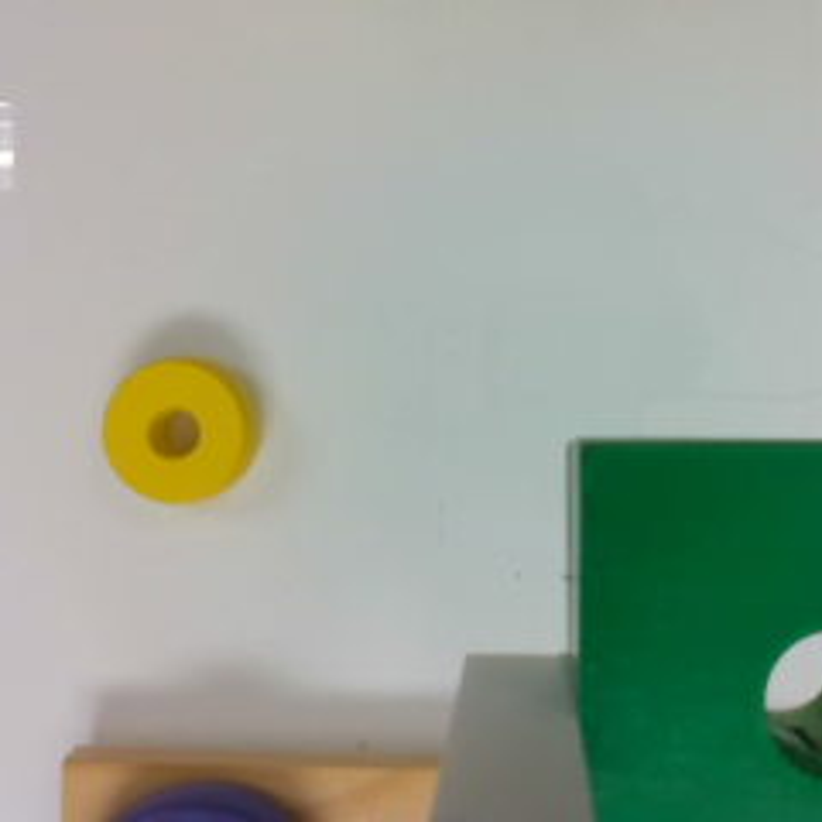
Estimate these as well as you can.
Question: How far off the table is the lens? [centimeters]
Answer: 35.2 cm

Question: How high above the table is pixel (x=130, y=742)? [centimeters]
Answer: 0.0 cm

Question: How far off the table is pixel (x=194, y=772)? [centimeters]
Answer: 1.9 cm

